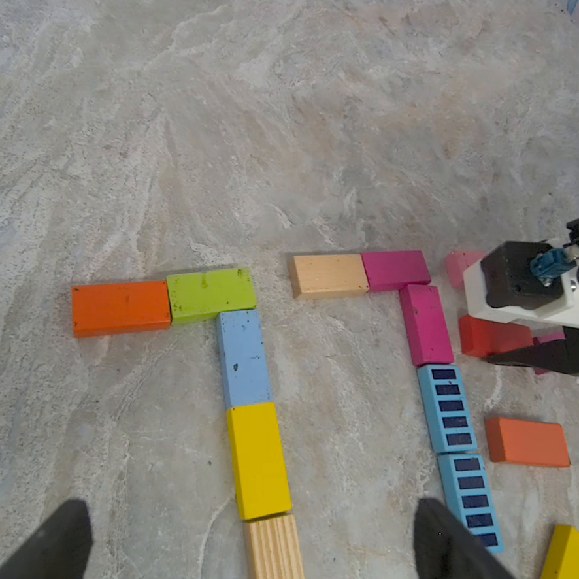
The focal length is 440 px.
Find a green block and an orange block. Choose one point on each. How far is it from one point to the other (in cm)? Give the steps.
Green block: at (208, 293), depth ≈ 30.6 cm
Orange block: at (113, 310), depth ≈ 28.4 cm
Difference across the image ≈ 6.0 cm
Depth difference = 30.6 - 28.4 = 2.2 cm
Total distance = sqrt(difference across the image^2 + depth difference^2) = sqrt(6.0^2 + 2.2^2) = 6.4 cm
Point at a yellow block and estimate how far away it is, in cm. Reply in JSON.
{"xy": [574, 560], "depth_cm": 30.2}
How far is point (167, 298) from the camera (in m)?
0.296
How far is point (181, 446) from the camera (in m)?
0.277
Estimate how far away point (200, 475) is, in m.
0.273
